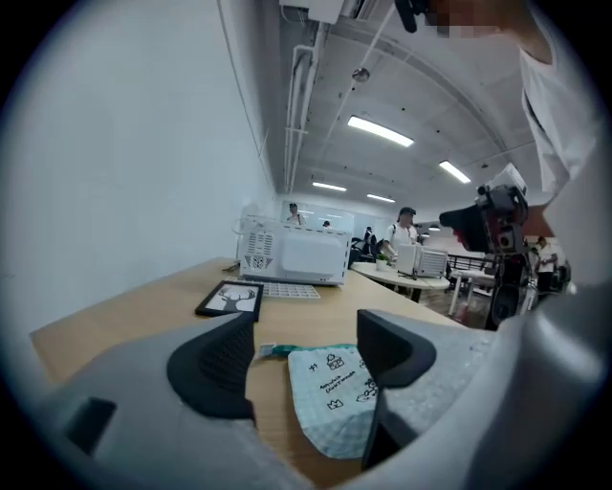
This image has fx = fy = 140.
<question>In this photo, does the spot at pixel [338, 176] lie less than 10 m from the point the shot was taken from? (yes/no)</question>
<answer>Yes.</answer>
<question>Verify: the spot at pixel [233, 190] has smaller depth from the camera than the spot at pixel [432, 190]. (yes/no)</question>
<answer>Yes.</answer>
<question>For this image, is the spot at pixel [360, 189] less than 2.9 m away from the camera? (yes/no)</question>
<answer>No.</answer>
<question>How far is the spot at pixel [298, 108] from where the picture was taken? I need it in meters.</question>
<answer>1.64 m.</answer>
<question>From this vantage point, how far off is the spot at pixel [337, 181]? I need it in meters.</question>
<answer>5.26 m.</answer>
